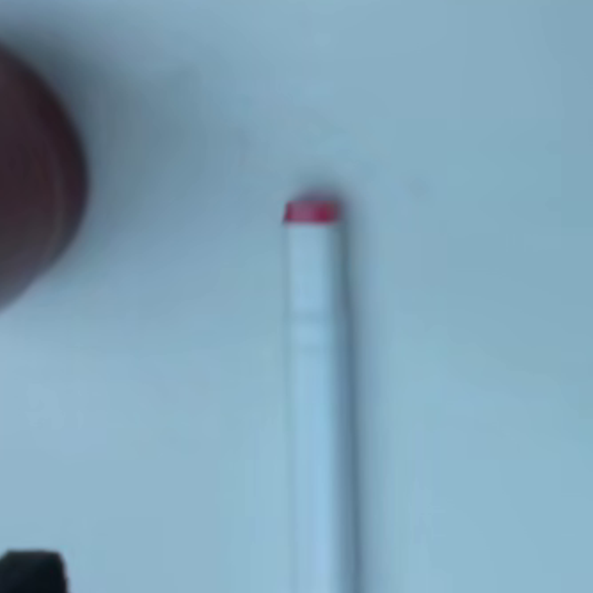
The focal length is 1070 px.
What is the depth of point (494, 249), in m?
0.275
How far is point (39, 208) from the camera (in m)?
0.249
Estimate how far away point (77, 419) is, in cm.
29.6
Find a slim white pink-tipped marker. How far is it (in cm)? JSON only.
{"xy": [318, 460], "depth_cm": 28.5}
